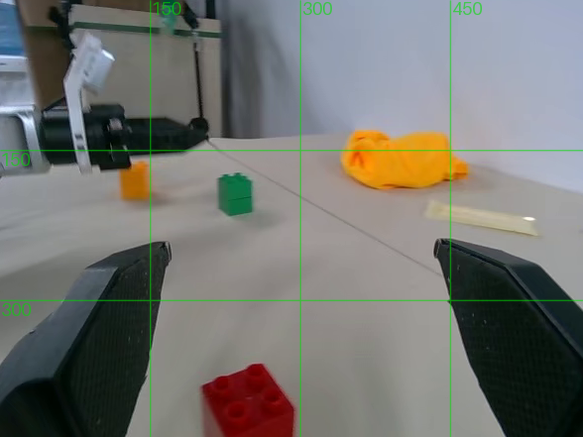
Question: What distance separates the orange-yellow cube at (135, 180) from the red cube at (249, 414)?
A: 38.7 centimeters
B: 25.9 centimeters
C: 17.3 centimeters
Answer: A

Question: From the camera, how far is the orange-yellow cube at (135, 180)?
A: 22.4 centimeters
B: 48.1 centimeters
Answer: B

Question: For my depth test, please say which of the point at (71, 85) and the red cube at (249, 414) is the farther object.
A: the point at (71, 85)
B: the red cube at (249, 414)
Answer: A

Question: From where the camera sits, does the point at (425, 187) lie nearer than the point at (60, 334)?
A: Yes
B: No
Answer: B

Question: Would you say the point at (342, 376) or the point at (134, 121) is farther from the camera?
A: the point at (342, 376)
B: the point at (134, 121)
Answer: B

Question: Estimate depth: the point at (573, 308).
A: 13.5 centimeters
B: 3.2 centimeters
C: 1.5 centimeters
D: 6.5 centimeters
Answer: D

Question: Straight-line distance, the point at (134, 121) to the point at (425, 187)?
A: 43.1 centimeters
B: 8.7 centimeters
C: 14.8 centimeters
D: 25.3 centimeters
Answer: A

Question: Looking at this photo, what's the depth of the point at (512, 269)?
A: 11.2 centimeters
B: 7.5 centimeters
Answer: B

